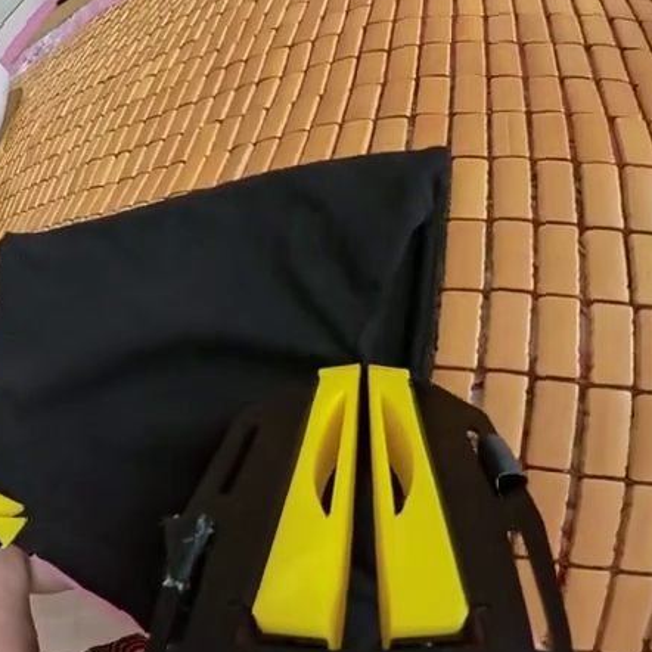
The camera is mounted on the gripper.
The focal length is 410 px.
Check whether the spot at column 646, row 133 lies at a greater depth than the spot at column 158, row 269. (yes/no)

No.

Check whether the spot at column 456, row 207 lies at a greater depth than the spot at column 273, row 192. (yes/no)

No.

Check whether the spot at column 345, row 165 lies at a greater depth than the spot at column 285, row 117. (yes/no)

No.

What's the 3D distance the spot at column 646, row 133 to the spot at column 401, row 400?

191 mm.

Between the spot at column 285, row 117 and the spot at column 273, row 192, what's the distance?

77 mm.

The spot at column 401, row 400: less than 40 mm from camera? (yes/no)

No.

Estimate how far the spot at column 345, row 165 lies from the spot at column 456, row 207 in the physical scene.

61 mm.

